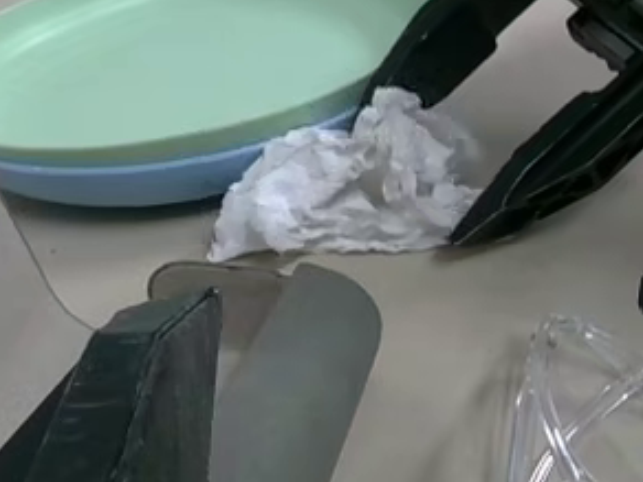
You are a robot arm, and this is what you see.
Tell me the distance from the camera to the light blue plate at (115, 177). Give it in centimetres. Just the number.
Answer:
27
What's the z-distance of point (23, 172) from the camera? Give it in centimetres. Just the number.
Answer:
27
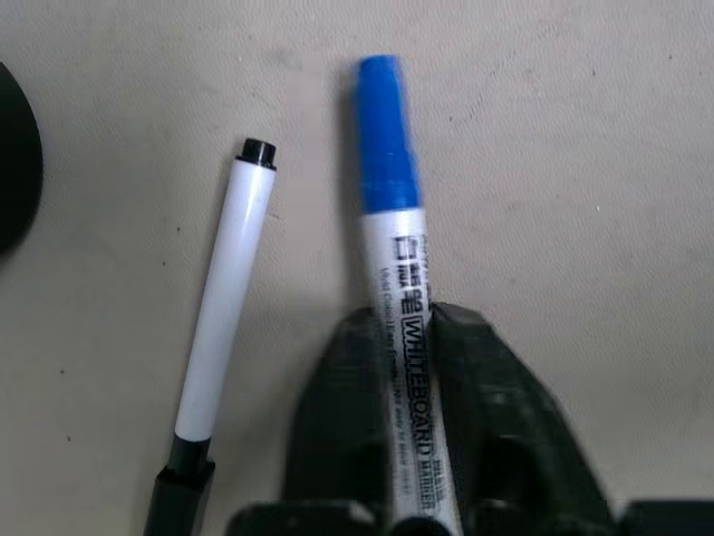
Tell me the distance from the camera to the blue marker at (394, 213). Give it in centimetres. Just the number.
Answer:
9
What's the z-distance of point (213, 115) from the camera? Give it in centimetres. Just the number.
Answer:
10
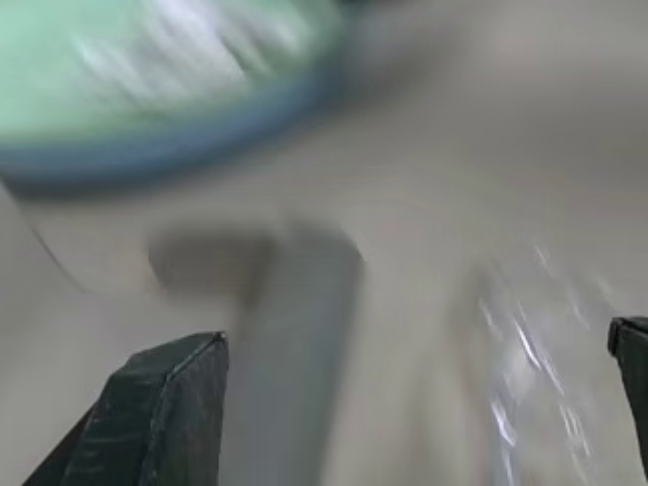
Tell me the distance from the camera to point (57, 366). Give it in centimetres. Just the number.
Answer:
21
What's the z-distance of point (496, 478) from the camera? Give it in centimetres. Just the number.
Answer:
17
